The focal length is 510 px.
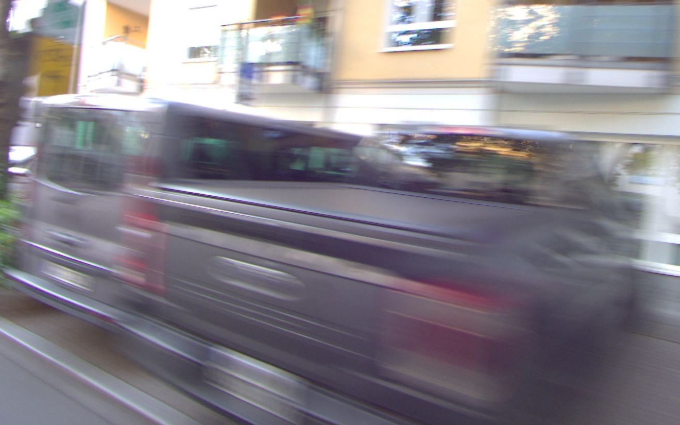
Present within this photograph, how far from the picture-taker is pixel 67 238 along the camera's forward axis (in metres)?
4.06

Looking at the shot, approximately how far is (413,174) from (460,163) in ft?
1.65

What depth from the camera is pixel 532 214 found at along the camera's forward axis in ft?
8.75

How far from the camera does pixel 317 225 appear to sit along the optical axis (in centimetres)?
192

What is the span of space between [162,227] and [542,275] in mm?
1848

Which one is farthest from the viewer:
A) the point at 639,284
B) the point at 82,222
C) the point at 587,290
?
the point at 639,284

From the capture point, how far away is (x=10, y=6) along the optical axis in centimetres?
672

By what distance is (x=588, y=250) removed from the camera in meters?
2.84

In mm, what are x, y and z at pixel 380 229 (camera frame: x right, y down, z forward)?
(158, 61, 1905)

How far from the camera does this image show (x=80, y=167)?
4.03m

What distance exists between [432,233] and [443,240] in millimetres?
58

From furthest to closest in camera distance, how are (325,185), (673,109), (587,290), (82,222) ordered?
1. (673,109)
2. (82,222)
3. (325,185)
4. (587,290)

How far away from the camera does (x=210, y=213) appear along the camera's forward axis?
2.29m

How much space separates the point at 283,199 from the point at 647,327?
5.01 metres

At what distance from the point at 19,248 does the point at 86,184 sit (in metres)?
1.19

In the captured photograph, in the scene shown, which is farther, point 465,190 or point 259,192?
point 465,190

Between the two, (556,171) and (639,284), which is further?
(639,284)

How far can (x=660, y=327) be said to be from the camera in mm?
5593

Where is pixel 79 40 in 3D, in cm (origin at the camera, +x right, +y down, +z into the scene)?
(-276, -177, 570)

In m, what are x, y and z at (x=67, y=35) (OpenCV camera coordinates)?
(-2.84, -1.79, 5.61)

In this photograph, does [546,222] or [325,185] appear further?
[325,185]

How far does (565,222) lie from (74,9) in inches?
211

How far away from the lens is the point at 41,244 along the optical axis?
171 inches
